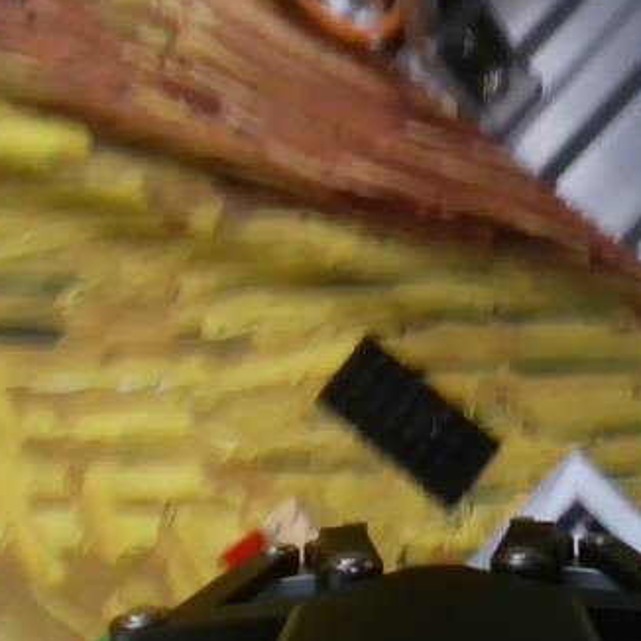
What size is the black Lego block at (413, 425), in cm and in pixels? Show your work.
Real size ≈ 6.4 cm
Opposite edges: (343, 366), (477, 478)
Size in the image = sqrt((477 - 343)^2 + (478 - 366)^2) = 175 px
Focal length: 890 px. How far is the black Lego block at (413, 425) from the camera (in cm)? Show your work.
Depth = focal length * real size / size in the image = 890 * 6.4 / 175 = 32.5 cm
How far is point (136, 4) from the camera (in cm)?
34.1
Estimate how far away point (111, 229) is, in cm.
33.2
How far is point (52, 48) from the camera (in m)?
0.340
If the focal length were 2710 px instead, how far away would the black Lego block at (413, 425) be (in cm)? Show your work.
Depth = focal length * real size / size in the image = 2710 * 6.4 / 175 = 99.1 cm
